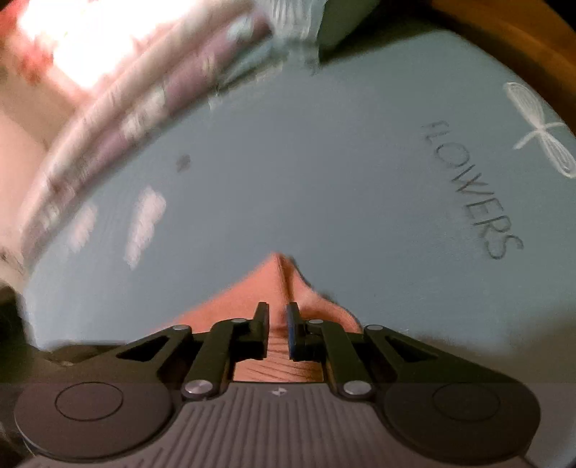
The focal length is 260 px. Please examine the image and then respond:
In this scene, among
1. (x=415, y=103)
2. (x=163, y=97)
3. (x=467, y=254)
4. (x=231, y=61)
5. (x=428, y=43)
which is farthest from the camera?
(x=163, y=97)

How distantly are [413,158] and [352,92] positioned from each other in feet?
0.397

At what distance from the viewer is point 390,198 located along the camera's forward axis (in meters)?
0.168

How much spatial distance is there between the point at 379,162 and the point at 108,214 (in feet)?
1.590

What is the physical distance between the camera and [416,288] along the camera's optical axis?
5.31 inches

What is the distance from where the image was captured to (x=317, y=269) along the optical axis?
174 millimetres

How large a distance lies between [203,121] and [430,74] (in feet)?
1.125

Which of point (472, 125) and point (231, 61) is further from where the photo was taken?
point (231, 61)

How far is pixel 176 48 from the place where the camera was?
41.2 cm

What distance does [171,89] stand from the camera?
0.462 meters

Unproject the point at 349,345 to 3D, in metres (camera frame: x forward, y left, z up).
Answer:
(0.079, -0.022, -0.030)

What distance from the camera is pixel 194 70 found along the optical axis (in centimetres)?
43.2

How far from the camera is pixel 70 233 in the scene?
59.8cm

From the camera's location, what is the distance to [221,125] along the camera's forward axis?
1.152 feet

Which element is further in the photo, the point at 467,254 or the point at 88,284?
the point at 88,284

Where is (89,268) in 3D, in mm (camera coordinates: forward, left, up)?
(392, 334, -33)

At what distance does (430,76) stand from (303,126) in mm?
145

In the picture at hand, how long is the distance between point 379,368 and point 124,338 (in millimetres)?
274

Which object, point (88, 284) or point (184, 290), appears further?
point (88, 284)

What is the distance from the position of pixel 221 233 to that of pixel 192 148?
0.198 meters

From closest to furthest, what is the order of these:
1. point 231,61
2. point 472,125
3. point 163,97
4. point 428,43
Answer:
point 472,125, point 428,43, point 231,61, point 163,97

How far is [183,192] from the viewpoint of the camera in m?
0.312

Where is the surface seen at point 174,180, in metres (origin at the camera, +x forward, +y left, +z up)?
(0.343, 0.143, 0.095)
